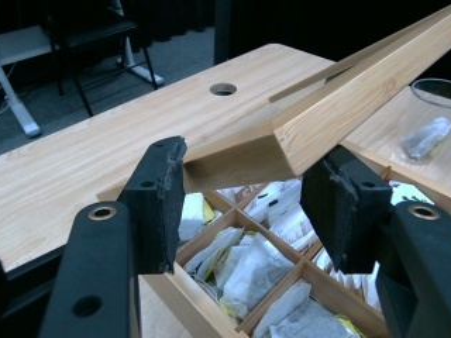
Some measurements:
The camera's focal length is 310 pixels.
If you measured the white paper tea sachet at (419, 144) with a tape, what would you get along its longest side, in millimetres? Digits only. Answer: 61
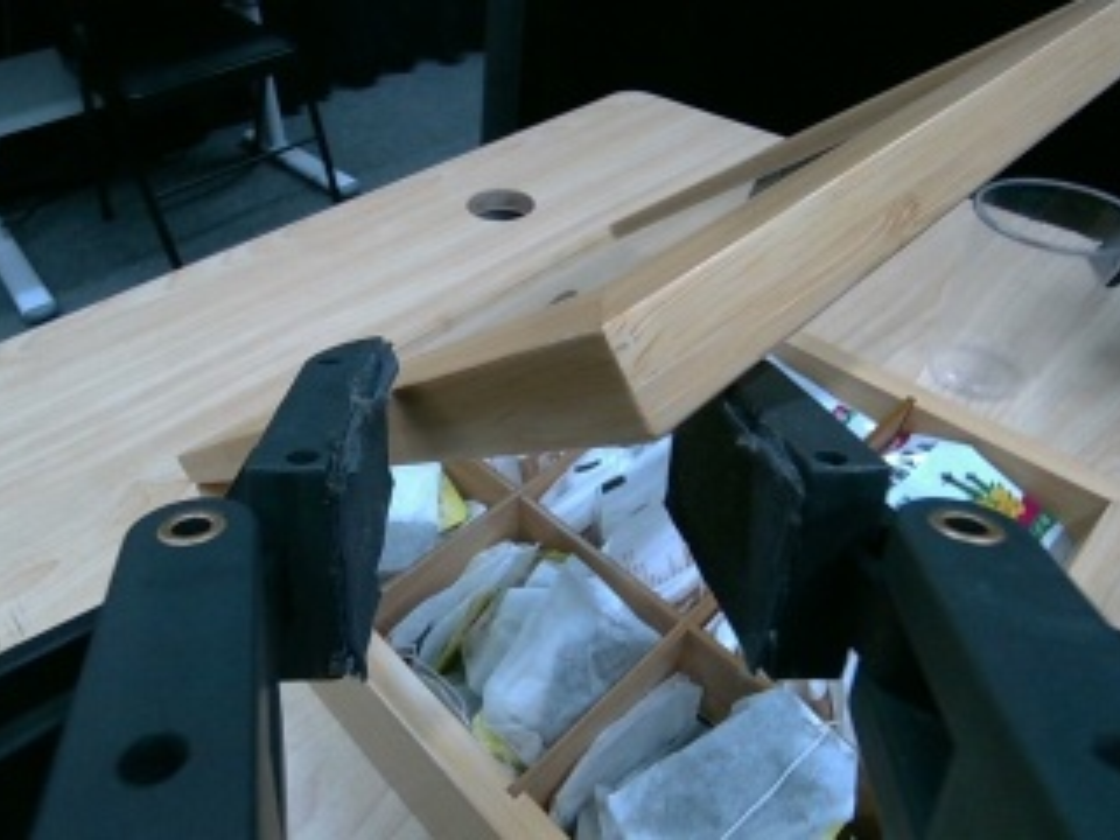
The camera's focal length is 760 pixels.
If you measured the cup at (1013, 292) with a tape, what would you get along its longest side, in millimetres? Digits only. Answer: 105
